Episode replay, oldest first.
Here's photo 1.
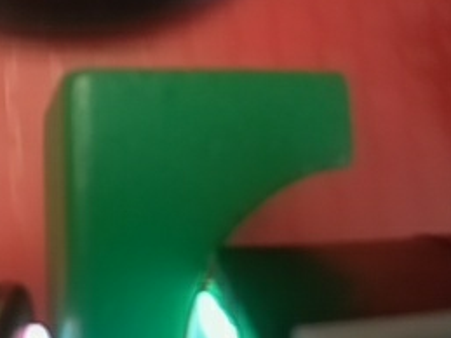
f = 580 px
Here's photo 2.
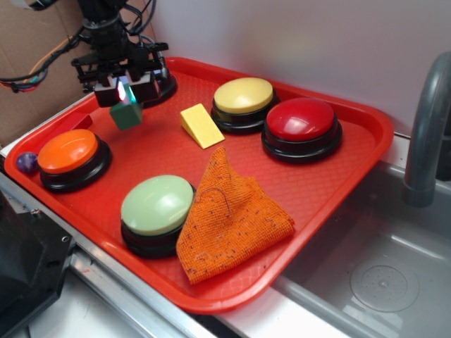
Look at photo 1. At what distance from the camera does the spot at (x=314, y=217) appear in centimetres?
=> ~11.3 cm
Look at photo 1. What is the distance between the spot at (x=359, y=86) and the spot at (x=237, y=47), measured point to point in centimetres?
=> ~2.5 cm
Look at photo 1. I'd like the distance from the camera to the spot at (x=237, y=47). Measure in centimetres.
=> ~11.0 cm
